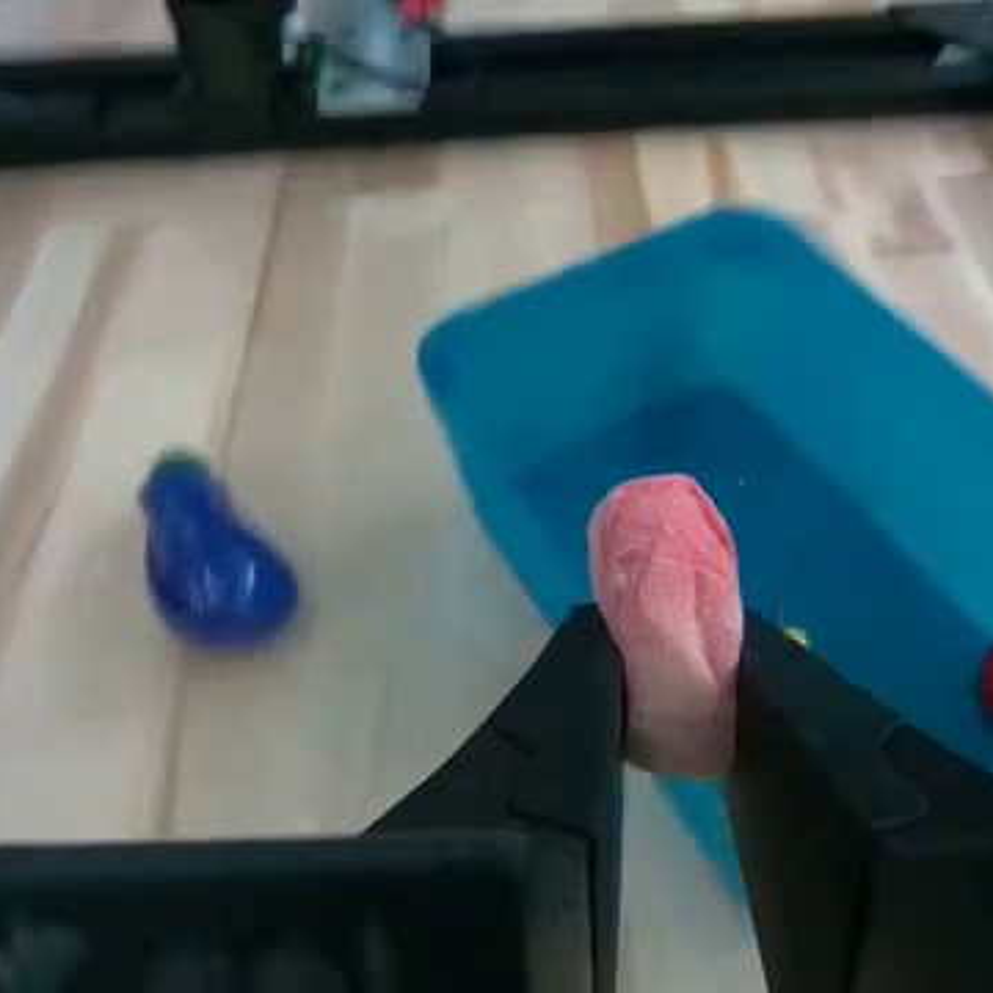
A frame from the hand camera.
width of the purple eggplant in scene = 1.2 inches
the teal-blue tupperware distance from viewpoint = 11.4 inches
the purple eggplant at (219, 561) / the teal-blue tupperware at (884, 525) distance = 8.0 inches
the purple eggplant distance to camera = 9.9 inches
